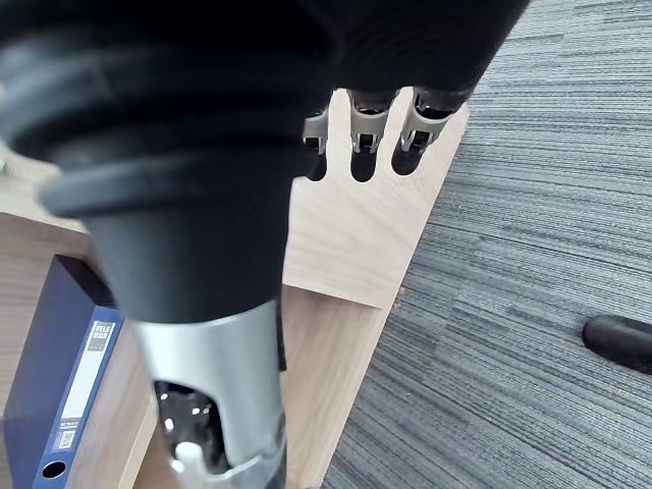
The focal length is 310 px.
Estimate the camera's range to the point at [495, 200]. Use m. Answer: 0.605 m from the camera.
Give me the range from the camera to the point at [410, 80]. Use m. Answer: The camera is 0.077 m from the point at [410, 80].
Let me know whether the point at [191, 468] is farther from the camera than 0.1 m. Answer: No.
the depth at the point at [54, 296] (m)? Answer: Depth: 0.442 m.
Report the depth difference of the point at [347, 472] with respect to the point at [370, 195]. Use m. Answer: The point at [347, 472] sits 0.184 m further back.
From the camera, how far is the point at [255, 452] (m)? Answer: It's about 0.064 m away.
